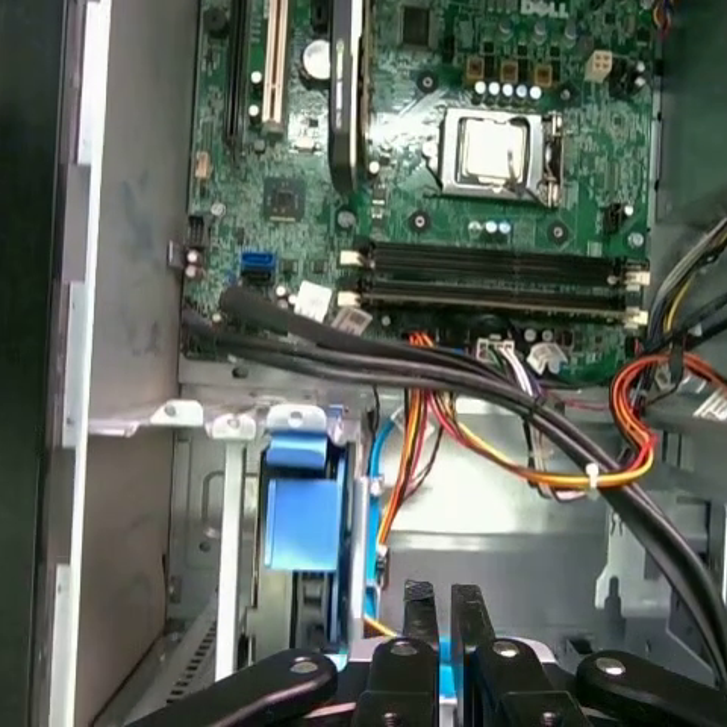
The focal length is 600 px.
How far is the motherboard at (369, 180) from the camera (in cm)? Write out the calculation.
Actual size ≈ 24.3 cm
Edges: (190, 172), (649, 193)
Size in pixels = sqrt((649 - 190)^2 + (193 - 172)^2) = 459 px
Distance from the camera = focal length * actual size / size in pixels = 600 * 24.3 / 459 = 31.8 cm
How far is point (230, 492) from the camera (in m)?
0.175
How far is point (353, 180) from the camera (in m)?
0.267
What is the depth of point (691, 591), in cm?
21.9
